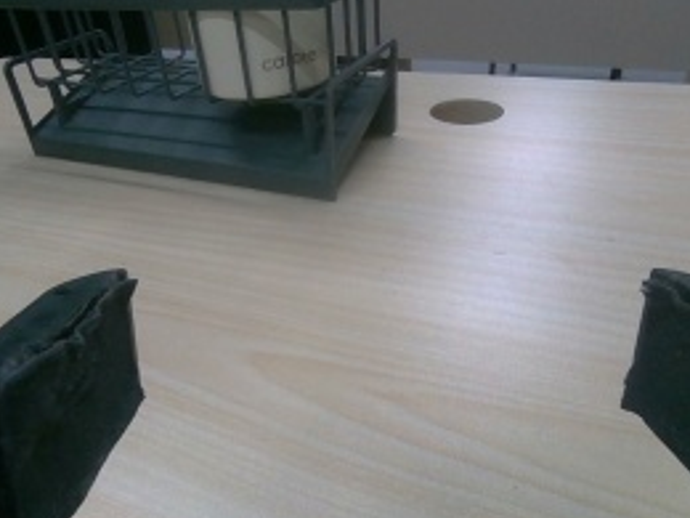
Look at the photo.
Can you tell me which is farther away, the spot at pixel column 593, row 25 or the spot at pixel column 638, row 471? The spot at pixel column 593, row 25.
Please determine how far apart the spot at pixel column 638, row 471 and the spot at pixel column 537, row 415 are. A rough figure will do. 31mm.
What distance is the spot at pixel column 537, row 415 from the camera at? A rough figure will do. 181mm.
